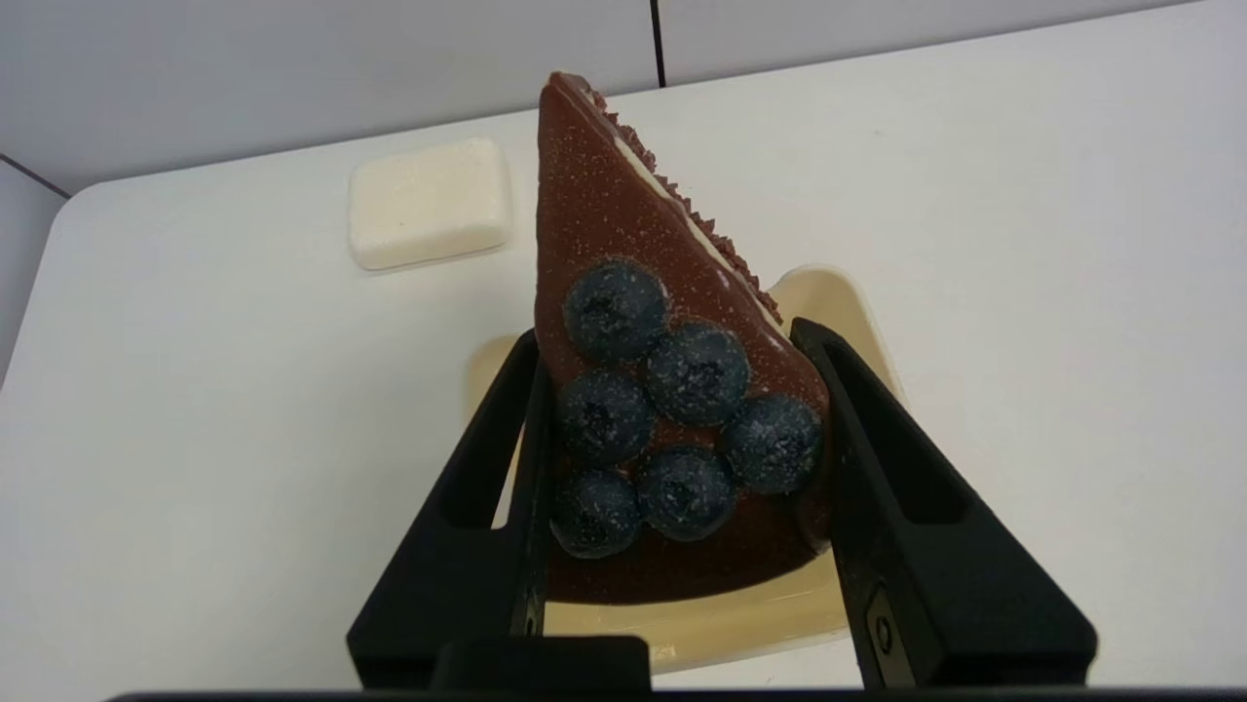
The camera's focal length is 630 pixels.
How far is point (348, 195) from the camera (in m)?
0.383
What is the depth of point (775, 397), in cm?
10.9
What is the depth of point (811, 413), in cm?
10.8
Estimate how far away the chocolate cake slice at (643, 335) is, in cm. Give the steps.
Physical span ≈ 4.4 cm
Opposite edges: (538, 341), (780, 328)
Span in the image = √((780 - 538)² + (341 - 328)²) = 242 px
Distance = focal length × physical span / span in the image = 630 × 4.4 / 242 = 11.5 cm
